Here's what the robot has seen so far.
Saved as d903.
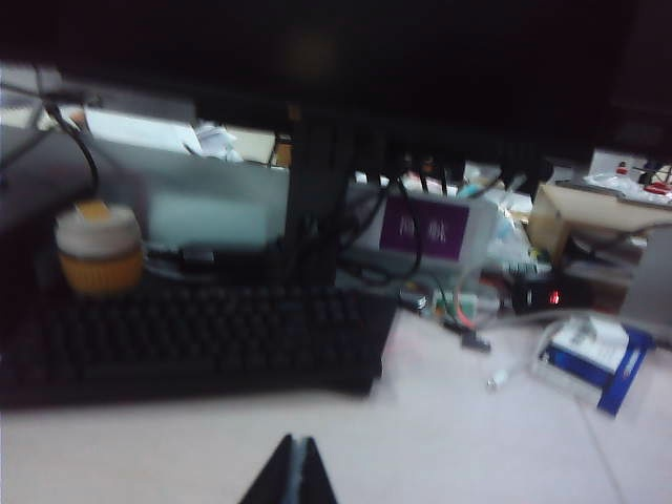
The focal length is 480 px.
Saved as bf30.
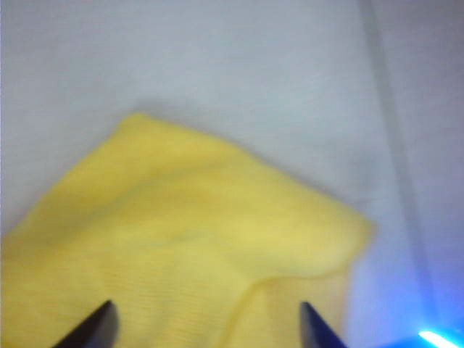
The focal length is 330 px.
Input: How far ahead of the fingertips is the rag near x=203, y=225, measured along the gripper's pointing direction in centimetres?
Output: 9.0 cm.
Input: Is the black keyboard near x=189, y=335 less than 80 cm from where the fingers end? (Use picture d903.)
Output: Yes.
